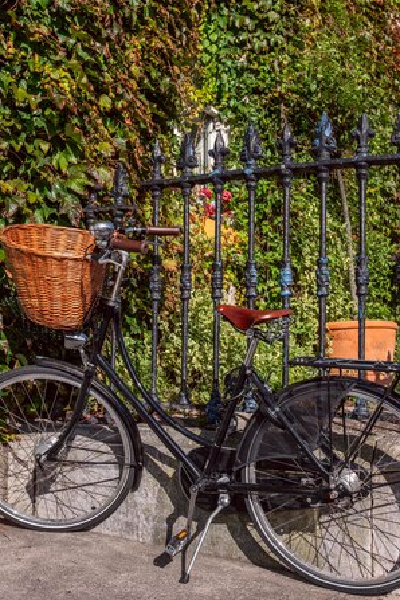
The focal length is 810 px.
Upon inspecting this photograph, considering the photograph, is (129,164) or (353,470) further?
(129,164)

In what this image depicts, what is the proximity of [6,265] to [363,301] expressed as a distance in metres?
1.54

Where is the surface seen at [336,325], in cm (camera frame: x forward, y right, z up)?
(503, 84, -16)

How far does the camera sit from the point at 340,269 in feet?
23.0

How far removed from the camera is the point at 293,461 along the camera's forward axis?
10.1ft

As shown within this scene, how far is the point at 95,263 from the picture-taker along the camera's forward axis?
10.9ft

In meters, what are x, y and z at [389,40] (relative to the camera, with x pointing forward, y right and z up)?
(8.82, 2.08, 2.83)

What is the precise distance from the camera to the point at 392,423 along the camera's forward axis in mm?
3160

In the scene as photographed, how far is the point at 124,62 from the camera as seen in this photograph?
4294 millimetres

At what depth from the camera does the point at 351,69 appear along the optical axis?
7062 mm

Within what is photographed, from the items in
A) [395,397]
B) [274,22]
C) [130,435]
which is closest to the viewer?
[395,397]

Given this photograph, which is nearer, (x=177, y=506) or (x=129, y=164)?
(x=177, y=506)

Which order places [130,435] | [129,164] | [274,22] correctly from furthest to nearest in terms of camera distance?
[274,22] → [129,164] → [130,435]

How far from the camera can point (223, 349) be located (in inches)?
201

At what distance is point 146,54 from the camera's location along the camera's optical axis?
4495 millimetres

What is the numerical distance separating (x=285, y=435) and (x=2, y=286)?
1.52m

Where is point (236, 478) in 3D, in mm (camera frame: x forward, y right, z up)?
(3158, 143, -692)

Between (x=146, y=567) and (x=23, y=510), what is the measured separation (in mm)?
869

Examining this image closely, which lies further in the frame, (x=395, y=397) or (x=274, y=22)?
(x=274, y=22)

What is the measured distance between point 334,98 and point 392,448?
14.5 feet

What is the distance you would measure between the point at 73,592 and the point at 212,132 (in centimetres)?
464

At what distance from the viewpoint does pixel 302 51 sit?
22.6 feet

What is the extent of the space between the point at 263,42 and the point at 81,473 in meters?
4.32
